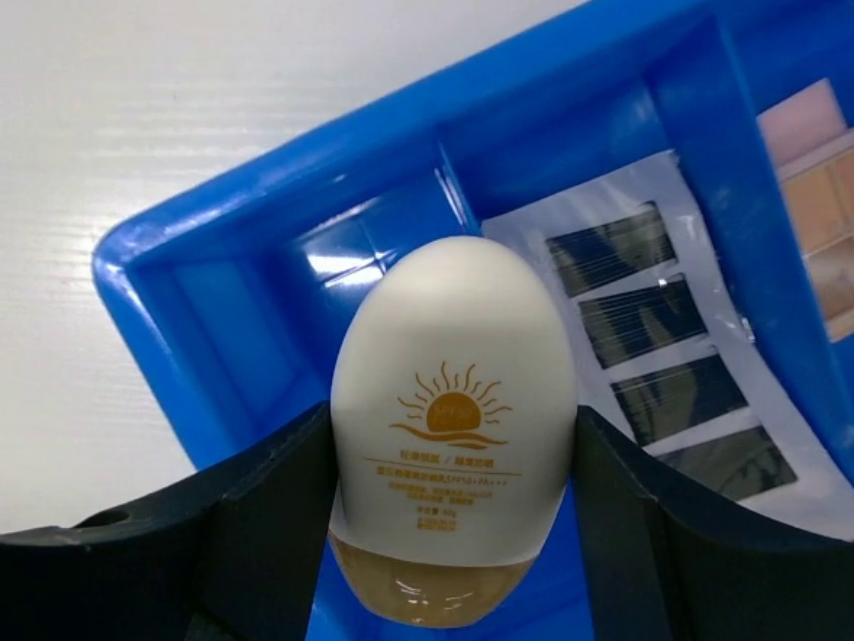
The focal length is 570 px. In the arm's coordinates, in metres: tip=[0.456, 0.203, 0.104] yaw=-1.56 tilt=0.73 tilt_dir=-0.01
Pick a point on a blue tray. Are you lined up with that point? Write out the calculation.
Blue tray: at (234, 286)
Spot straight below the gripper: (454, 416)
Offset right in the image ≈ -0.073 m
Offset up in the image ≈ 0.032 m
Image right, in the arm's axes = (cos(yaw), sin(yaw)) = (cos(-1.56), sin(-1.56)) = (0.011, -1.000)
Image up, in the arm's axes = (-sin(yaw), cos(yaw)) = (1.000, 0.011)
Move = offset right * image right + offset up * image up = -0.073 * (0.011, -1.000) + 0.032 * (1.000, 0.011) = (0.031, 0.073) m
New position = tip + move = (0.456, 0.203) + (0.031, 0.073) = (0.487, 0.276) m
Length of the move = sqrt(0.031^2 + 0.073^2) = 0.079 m
Lined up (within 0.02 m)? 0.079 >= 0.02, so no
